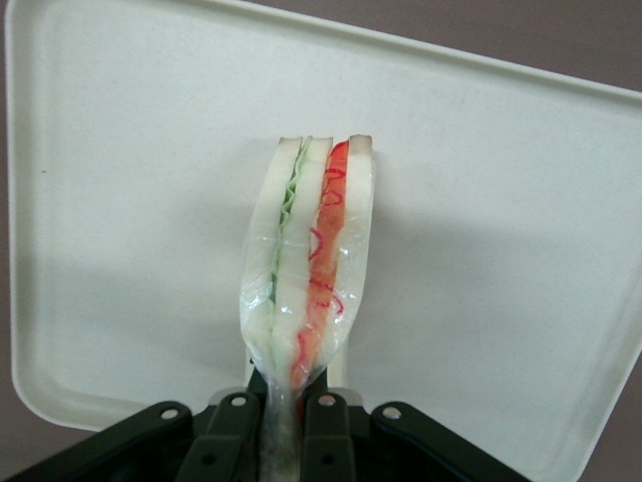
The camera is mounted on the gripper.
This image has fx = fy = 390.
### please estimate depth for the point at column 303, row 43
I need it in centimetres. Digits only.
20.2

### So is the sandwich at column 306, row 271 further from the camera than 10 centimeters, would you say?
Yes.

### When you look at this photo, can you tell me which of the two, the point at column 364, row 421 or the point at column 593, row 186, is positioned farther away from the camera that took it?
point at column 593, row 186

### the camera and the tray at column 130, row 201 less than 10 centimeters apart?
No.

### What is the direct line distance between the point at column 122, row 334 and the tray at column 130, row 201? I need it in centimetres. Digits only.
8.7

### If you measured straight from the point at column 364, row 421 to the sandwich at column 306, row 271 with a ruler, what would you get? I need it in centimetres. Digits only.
5.2

